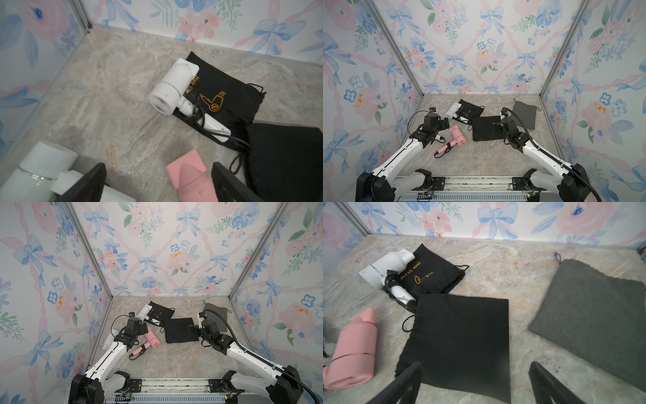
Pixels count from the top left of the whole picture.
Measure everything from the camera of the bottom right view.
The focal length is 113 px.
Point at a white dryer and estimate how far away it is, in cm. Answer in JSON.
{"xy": [384, 268], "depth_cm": 37.5}
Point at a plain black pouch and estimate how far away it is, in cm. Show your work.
Pixel: (460, 335)
Edges: (412, 329), (508, 351)
Size in pixels = √((508 − 412)² + (351 − 329)²) = 98 px
Real size ≈ 25.6 cm
Depth = focal length × real size / size in pixels = 113 × 25.6 / 98 = 29.5 cm
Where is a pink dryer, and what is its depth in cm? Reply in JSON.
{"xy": [356, 350], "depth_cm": 25.5}
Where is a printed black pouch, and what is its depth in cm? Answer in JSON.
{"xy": [436, 275], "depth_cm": 40.5}
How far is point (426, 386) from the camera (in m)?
0.26
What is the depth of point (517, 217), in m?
0.40
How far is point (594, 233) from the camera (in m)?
0.38
